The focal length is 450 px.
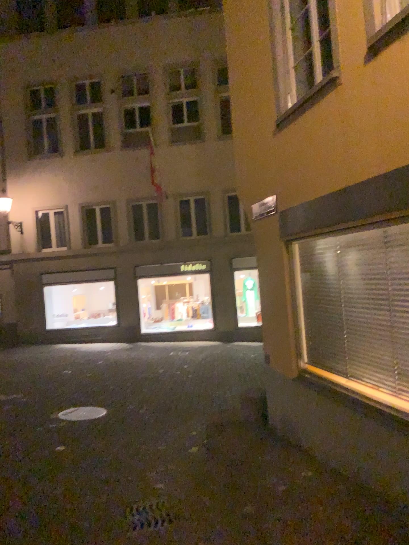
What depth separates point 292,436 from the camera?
4.75 metres

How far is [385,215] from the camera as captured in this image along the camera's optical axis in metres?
3.16

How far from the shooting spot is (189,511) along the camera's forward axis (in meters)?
3.63

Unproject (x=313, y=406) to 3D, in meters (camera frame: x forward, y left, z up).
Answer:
(4.32, -1.05, -1.34)

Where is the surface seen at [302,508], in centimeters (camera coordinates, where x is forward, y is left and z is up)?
(349, -76, -187)

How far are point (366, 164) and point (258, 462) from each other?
2.99m

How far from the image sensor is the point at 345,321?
13.6ft

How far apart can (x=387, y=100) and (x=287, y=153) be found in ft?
5.00

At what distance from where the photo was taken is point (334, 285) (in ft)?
13.9

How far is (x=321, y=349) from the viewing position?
4.62 metres

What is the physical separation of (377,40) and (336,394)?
292 centimetres

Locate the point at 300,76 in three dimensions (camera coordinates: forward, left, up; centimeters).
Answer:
(448, -96, 188)

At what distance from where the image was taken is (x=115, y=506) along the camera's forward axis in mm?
3834

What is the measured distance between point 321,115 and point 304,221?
987mm

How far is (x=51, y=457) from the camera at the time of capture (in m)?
4.97

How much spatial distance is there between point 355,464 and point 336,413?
0.44 m

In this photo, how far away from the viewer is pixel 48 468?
469cm
